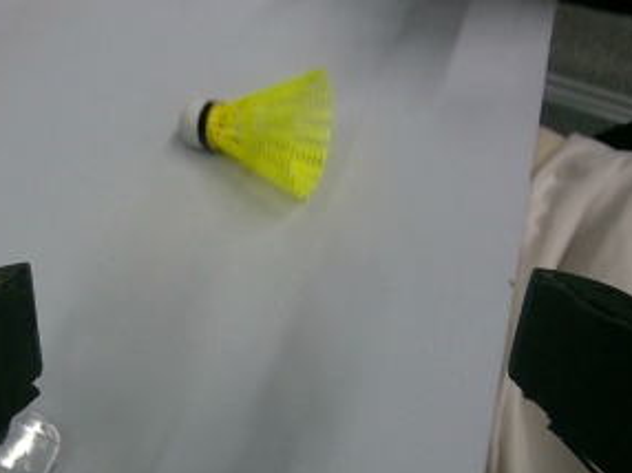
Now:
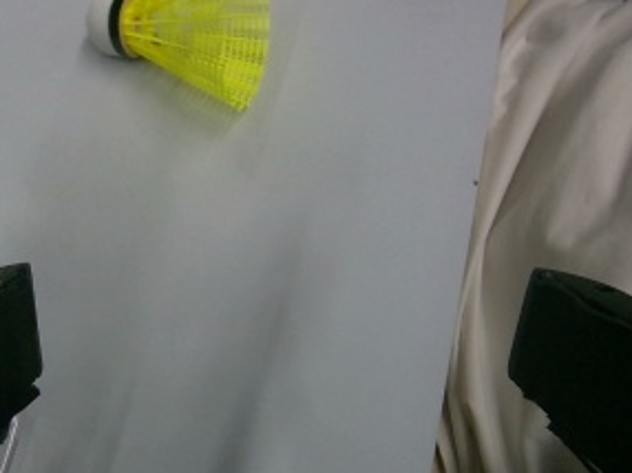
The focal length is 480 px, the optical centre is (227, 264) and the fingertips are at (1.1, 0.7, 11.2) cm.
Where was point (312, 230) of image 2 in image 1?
[354, 308]
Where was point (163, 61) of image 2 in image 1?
[239, 153]
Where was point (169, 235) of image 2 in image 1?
[222, 295]
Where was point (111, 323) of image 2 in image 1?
[160, 365]
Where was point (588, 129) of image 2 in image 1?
[618, 247]
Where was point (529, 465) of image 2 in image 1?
out of view
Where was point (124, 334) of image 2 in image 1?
[171, 376]
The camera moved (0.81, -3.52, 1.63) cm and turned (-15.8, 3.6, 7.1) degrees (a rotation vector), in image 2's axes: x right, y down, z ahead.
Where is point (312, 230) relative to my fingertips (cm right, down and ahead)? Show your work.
In image 1: (354, 308)
Lens distortion: small
Without the rotation = (354, 308) rotated by (15.8, -3.6, -7.1) degrees = (320, 161)
Shift in y = 161 - 230 = -69 px
Pixels from centre = 161 - 264 = -103 px
Depth = (focal length * move down - pixels from centre * move ahead) / shift = (480 * (-3.52) - (-103) * 1.63) / (-69) = (-1689.6 - (-167.89)) / (-69) = -1521.71 / (-69) = 22.1 cm
Right of the camera = (x - centre x) * depth / focal length = (312 - 227) * 22.1 / 480 = 3.9 cm
Down from the camera = (y - centre y) * depth / focal length = (230 - 264) * 22.1 / 480 = -1.6 cm
From the fingertips = (right, down, depth) - fingertips = (3.9, -1.6, 22.1) - (1.1, 0.7, 11.2) = (2.8, -2.3, 10.9) cm
Would the fingertips close on that exact spot? no
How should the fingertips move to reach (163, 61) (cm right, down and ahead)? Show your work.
In image 1: (239, 153)
Lens distortion: small
Without the rotation = (239, 153) rotated by (15.8, -3.6, -7.1) degrees = (184, 1)
Shift in y = 1 - 61 = -60 px
Pixels from centre = 1 - 264 = -263 px
Depth = (focal length * move down - pixels from centre * move ahead) / shift = (480 * (-3.52) - (-263) * 1.63) / (-60) = (-1689.6 - (-428.69)) / (-60) = -1260.91 / (-60) = 21.0 cm
Right of the camera = (x - centre x) * depth / focal length = (163 - 227) * 21.0 / 480 = -2.8 cm
Down from the camera = (y - centre y) * depth / focal length = (61 - 264) * 21.0 / 480 = -8.9 cm
From the fingertips = (right, down, depth) - fingertips = (-2.8, -8.9, 21.0) - (1.1, 0.7, 11.2) = (-3.9, -9.6, 9.8) cm
Would the fingertips close on that exact spot? no
